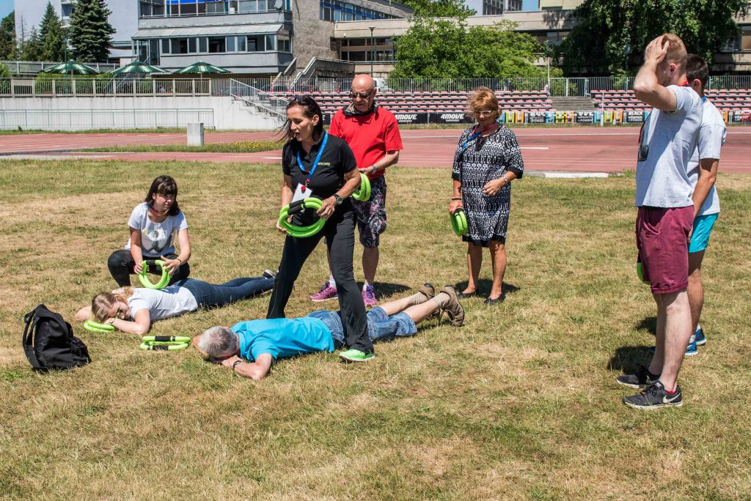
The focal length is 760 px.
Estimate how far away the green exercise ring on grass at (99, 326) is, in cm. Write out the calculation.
Edges: (83, 324), (115, 330)
Actual size ~ 27.5 cm
Apparent size = sqrt((115 - 83)**2 + (330 - 324)**2) = 33 px
Depth = focal length * actual size / apparent size = 760 * 27.5 / 33 = 633.3 cm
